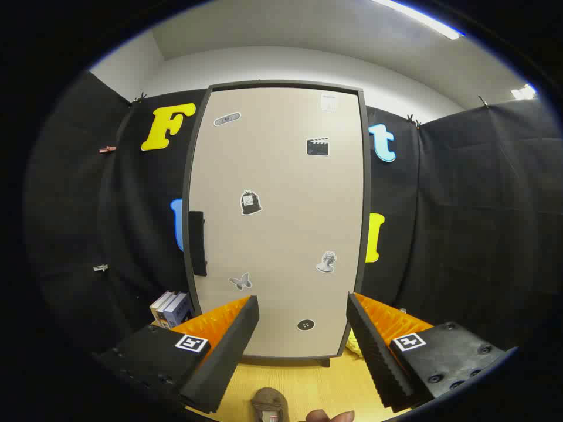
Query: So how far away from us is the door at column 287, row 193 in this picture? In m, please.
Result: 0.363
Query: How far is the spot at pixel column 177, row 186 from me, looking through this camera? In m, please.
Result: 0.841
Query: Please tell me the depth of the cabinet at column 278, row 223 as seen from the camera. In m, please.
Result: 0.365
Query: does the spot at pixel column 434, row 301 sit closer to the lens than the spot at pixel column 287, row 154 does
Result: No
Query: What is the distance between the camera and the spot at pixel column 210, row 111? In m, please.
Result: 0.371
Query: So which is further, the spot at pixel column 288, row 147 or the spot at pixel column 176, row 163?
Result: spot at pixel column 176, row 163
